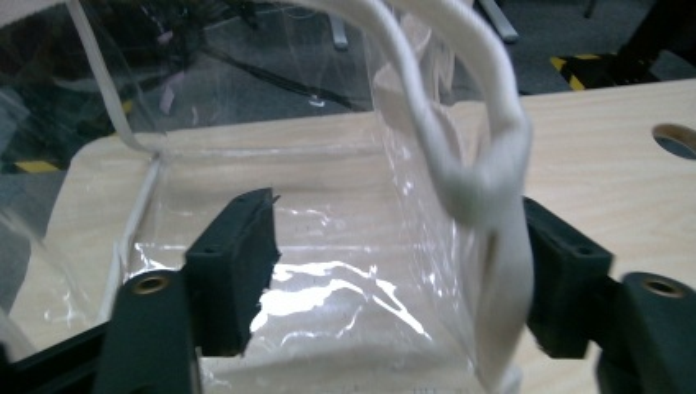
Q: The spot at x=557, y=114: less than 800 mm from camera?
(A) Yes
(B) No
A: A
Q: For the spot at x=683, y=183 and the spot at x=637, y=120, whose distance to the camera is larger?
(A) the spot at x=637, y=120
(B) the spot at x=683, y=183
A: A
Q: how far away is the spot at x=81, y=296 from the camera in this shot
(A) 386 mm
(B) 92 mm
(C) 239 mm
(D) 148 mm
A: C
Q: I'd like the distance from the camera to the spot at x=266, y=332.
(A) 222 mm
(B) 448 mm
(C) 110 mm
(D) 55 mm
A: A
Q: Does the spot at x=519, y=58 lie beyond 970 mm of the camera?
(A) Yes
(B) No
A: A
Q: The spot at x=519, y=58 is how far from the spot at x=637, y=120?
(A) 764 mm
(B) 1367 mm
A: B
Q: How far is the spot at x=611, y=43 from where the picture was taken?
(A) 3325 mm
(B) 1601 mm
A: B
